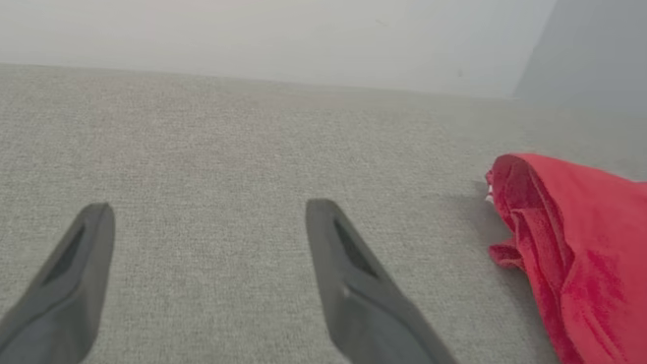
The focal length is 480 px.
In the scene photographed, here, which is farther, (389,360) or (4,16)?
(4,16)

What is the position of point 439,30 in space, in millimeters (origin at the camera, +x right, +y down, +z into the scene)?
(168, -225, 754)

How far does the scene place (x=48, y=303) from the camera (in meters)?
0.069

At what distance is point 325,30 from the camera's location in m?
0.702

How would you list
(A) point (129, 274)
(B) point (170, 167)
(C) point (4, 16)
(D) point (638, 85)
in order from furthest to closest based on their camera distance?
1. (D) point (638, 85)
2. (C) point (4, 16)
3. (B) point (170, 167)
4. (A) point (129, 274)

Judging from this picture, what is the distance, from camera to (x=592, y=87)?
2.907 ft

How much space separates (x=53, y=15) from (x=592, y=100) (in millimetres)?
866

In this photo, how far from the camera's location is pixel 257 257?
0.267 meters

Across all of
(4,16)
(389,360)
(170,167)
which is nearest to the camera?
(389,360)

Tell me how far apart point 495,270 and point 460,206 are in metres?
0.056

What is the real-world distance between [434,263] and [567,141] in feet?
0.825

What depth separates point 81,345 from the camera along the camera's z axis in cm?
7.6

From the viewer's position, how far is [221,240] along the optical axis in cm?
26.9

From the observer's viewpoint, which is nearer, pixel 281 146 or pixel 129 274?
pixel 129 274

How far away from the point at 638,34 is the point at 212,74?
66.8 centimetres

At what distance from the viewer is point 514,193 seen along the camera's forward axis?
0.317 meters

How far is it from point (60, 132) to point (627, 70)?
879mm

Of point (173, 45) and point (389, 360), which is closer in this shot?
point (389, 360)

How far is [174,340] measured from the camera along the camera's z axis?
21.7 centimetres

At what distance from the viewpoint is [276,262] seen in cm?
26.8

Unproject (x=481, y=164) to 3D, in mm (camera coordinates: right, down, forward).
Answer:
(118, -14, 401)

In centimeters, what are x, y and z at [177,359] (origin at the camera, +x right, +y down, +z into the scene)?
(-6.5, 8.0, 21.1)

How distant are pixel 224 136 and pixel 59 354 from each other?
29.8 centimetres
